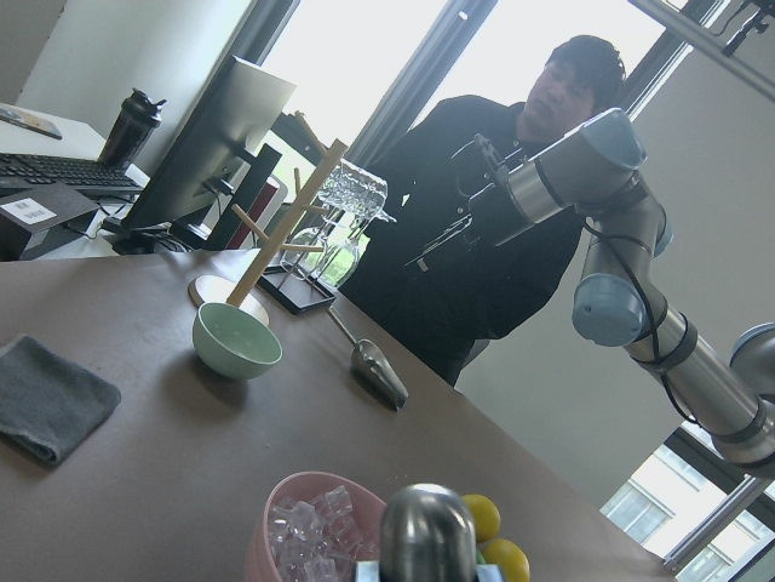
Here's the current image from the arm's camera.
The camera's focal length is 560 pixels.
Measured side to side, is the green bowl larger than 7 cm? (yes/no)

Yes.

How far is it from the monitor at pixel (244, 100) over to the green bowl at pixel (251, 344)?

43.2 cm.

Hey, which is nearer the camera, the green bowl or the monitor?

The green bowl.

